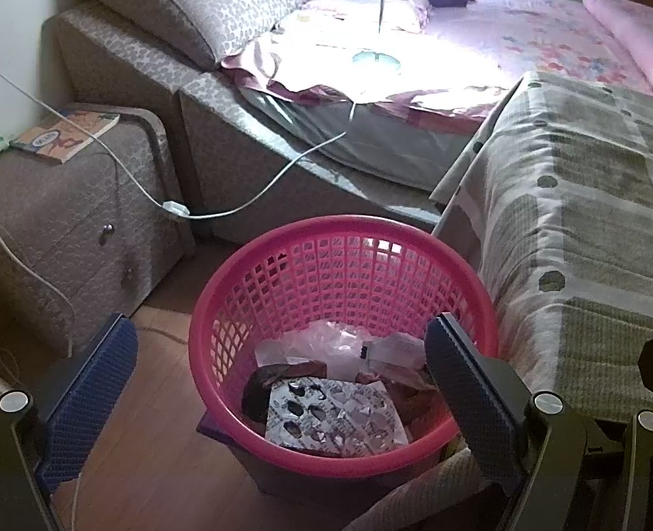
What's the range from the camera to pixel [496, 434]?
Its depth is about 7.7 cm.
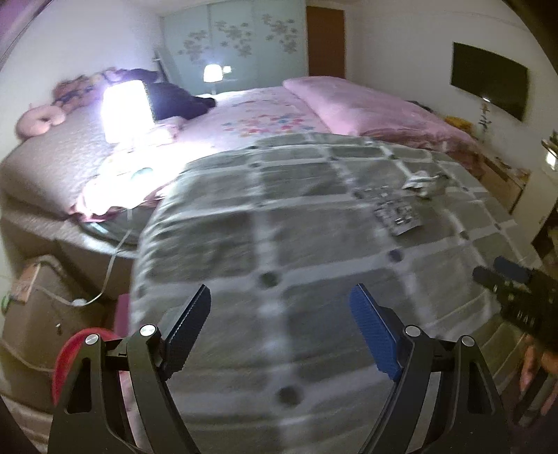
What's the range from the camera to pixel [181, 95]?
Its depth is about 111.6 cm.
